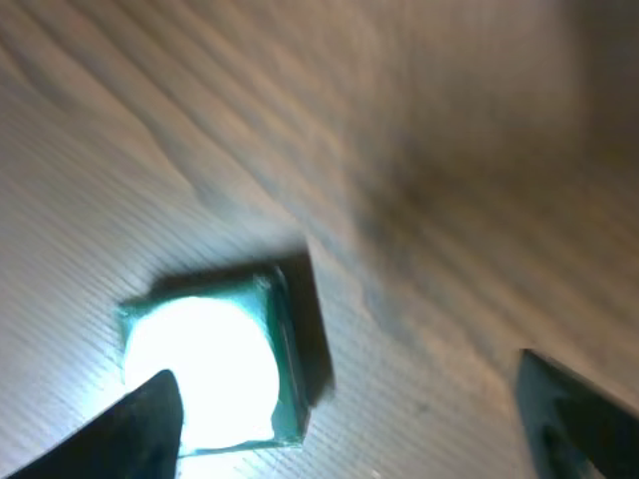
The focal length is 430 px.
How much more remote from the camera is point (x=12, y=137) than point (x=233, y=351)? Answer: Roughly 3.6 centimeters farther from the camera.
Range to point (x=430, y=439)? Answer: Looks like 17.8 centimeters.
What's the as-the-crow-flies distance from point (x=233, y=351) to point (x=427, y=323)? Answer: About 7.7 centimeters.
